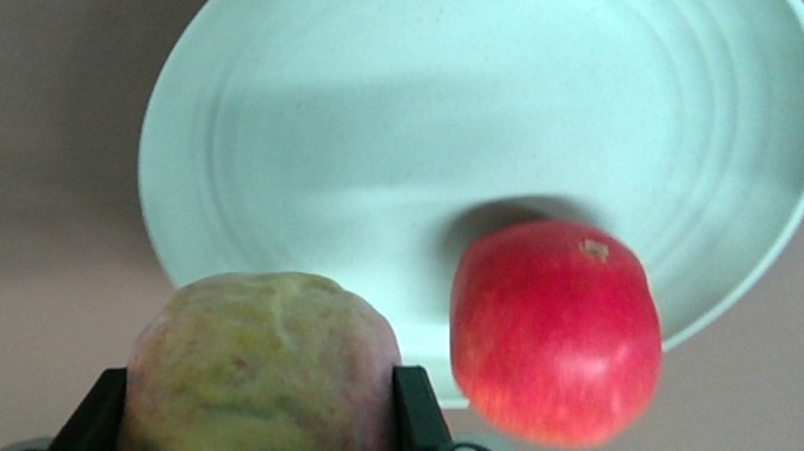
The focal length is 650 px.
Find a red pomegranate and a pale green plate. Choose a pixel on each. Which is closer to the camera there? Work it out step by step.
Red pomegranate: pixel (554, 334), depth ~ 20.2 cm
Pale green plate: pixel (437, 92), depth ~ 22.5 cm
Compare the depths: 20.2 < 22.5
Closer: red pomegranate
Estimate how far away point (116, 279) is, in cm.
29.3
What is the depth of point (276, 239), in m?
0.265
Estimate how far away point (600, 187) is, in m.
0.244
